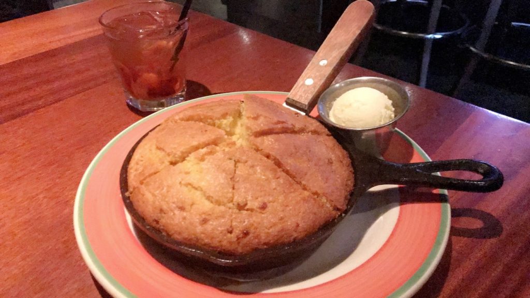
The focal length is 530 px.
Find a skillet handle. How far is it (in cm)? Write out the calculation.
Position in the image: (437, 181)
Endpoints: (372, 176), (503, 178)
Span in pixels = sqrt((503 - 372)**2 + (178 - 176)**2) = 131 px
Real span ~ 9.2 cm
Distance = focal length * real span / span in pixels = 530 * 9.2 / 131 = 37.2 cm
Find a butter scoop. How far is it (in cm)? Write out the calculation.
Position in the image: (362, 108)
Endpoints: (329, 110), (393, 106)
Span in pixels = sqrt((393 - 329)**2 + (110 - 106)**2) = 64 px
Real span ~ 5.5 cm
Distance = focal length * real span / span in pixels = 530 * 5.5 / 64 = 45.5 cm
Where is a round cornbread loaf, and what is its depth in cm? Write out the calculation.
Position in the image: (238, 176)
Endpoints: (127, 176), (353, 174)
Span in pixels = sqrt((353 - 127)**2 + (176 - 174)**2) = 226 px
Real span ~ 15.3 cm
Distance = focal length * real span / span in pixels = 530 * 15.3 / 226 = 35.9 cm
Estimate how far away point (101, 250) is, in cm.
33.5
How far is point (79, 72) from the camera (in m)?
0.590
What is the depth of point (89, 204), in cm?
36.7
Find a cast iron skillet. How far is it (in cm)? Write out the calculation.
Position in the image: (308, 245)
Endpoints: (159, 242), (496, 168)
Span in pixels = sqrt((496 - 159)**2 + (242 - 168)**2) = 345 px
Real span ~ 23.1 cm
Distance = focal length * real span / span in pixels = 530 * 23.1 / 345 = 35.5 cm
